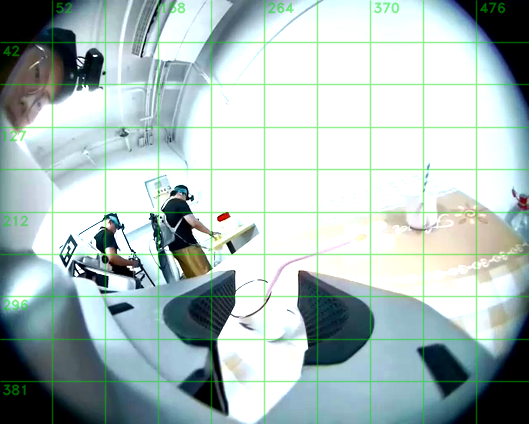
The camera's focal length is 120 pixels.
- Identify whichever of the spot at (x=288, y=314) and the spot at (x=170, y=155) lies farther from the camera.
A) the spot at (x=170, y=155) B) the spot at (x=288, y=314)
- A) the spot at (x=170, y=155)
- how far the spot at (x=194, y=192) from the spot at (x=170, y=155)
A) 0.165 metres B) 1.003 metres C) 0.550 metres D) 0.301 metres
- B) 1.003 metres
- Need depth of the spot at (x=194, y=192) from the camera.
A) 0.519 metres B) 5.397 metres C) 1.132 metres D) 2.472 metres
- D) 2.472 metres
